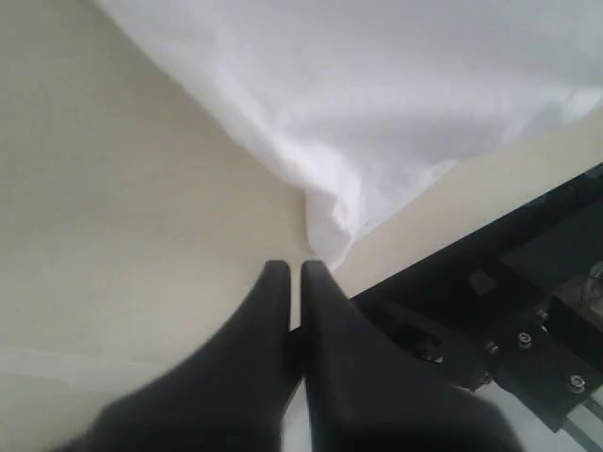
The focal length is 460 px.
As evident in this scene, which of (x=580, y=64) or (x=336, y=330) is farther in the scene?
(x=580, y=64)

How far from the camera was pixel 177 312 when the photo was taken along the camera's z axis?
0.703 ft

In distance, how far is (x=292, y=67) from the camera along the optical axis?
0.180 metres

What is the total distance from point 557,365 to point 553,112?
171 mm

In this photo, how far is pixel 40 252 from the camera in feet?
0.551

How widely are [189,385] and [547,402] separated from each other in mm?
312

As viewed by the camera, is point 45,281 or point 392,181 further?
point 392,181

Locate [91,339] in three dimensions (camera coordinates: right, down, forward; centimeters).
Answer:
(-8.8, 5.7, 19.7)

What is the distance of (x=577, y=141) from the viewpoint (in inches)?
12.69

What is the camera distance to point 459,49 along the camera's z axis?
0.216 m

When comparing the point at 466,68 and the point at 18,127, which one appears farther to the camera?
the point at 466,68

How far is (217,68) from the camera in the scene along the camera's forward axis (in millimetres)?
166

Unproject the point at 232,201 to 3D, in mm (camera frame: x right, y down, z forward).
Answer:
(-29, -2, 198)

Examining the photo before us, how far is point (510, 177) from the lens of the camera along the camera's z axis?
303 millimetres

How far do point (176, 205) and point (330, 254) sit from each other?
92mm

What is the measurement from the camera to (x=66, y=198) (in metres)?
0.163

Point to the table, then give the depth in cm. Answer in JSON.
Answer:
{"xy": [114, 188], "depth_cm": 17.0}

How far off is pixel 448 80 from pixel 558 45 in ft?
0.245
